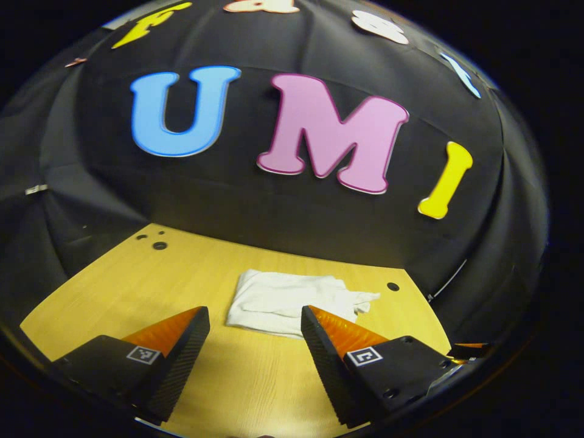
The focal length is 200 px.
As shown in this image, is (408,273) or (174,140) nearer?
(174,140)

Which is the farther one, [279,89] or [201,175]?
[201,175]

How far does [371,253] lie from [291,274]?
0.315 m

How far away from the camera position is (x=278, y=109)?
38.5 cm

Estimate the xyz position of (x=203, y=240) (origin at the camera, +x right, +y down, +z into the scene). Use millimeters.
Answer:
(-318, 89, 647)

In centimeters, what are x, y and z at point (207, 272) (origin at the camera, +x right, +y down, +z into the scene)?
(-23.3, 17.3, 48.8)

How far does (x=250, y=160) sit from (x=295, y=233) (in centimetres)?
29.1

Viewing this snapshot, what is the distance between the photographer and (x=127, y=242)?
19.21 inches

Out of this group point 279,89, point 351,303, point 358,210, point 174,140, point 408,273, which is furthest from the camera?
point 408,273

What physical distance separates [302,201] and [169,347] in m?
0.491

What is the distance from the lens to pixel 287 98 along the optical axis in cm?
36.8

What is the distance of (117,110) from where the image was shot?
31.2cm

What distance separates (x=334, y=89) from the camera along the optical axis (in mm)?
354

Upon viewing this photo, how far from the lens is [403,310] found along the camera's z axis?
491 millimetres

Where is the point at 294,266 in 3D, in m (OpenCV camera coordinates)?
(0.010, 0.177, 0.622)

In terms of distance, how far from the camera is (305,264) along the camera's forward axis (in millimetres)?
650

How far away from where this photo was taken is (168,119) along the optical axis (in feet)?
1.205

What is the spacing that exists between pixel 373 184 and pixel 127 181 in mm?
773

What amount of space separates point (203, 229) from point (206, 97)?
482mm

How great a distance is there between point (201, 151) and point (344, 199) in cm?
40.4

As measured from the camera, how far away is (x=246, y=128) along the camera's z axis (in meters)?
0.408

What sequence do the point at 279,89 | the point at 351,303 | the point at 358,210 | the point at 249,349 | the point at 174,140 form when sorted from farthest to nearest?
the point at 358,210 > the point at 351,303 > the point at 174,140 > the point at 279,89 > the point at 249,349
